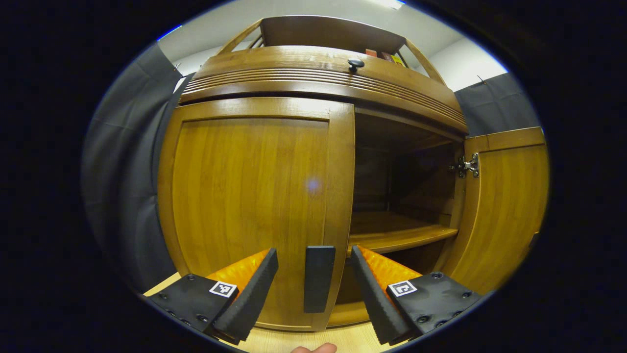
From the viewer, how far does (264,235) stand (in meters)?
0.180

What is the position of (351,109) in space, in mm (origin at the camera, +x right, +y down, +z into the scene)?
(52, -107, 190)

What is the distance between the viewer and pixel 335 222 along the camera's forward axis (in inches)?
7.48

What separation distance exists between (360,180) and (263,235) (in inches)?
17.05

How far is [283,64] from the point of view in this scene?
0.180 m

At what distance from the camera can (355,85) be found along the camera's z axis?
0.188 meters

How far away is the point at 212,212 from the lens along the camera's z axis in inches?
6.70

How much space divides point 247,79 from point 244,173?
160 mm

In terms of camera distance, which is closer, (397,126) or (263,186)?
(263,186)

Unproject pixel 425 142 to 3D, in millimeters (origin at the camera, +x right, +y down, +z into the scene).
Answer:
(260, -95, 284)

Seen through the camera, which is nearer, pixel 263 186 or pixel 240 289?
pixel 240 289

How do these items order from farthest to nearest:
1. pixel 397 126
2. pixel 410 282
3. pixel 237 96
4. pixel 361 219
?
pixel 361 219, pixel 397 126, pixel 237 96, pixel 410 282

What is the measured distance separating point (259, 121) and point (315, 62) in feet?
0.491

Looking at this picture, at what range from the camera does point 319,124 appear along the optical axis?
186 millimetres

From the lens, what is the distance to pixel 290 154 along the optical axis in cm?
18.3

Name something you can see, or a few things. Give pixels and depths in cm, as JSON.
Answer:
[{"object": "small black knob", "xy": [355, 63], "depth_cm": 17.4}, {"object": "black upright handle", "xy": [319, 278], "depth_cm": 15.1}]

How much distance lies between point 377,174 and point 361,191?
0.094 meters

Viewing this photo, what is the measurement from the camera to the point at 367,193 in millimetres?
543
